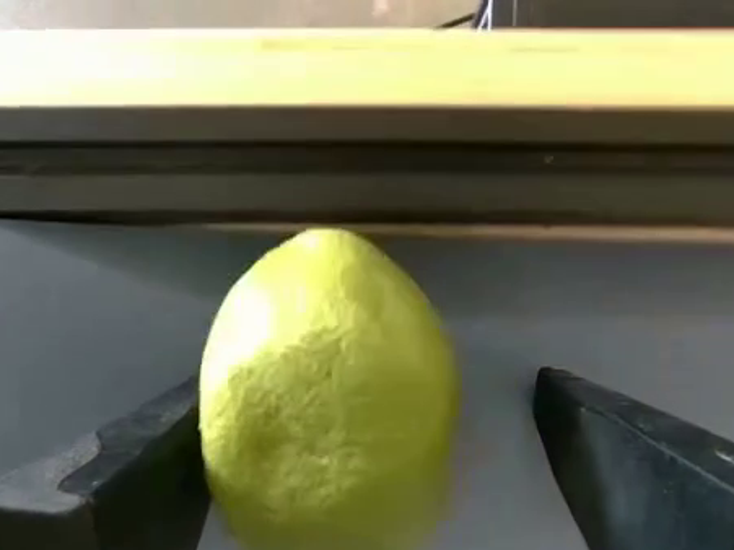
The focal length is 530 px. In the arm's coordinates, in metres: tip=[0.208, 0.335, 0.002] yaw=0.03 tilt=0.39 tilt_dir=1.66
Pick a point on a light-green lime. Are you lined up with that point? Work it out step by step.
Light-green lime: at (329, 399)
Where the gripper would land: (385, 390)
Offset right in the image ≈ -0.010 m
Offset up in the image ≈ 0.003 m
Image right, in the arm's axes = (cos(yaw), sin(yaw)) = (cos(0.03), sin(0.03)) = (1.000, 0.030)
Image up, in the arm's axes = (-sin(yaw), cos(yaw)) = (-0.030, 1.000)
Move = offset right × image right + offset up × image up = -0.010 × (1.000, 0.030) + 0.003 × (-0.030, 1.000) = (-0.010, 0.003) m
New position = tip + move = (0.208, 0.335) + (-0.010, 0.003) = (0.198, 0.338) m
Distance to move = √((-0.010)² + 0.003²) = 0.010 m
Lined up (within 0.02 m)? 0.010 < 0.02, so yes
